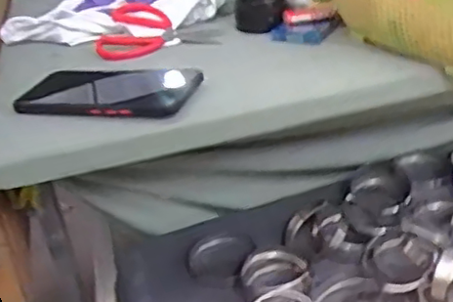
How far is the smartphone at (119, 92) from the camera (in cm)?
60.9
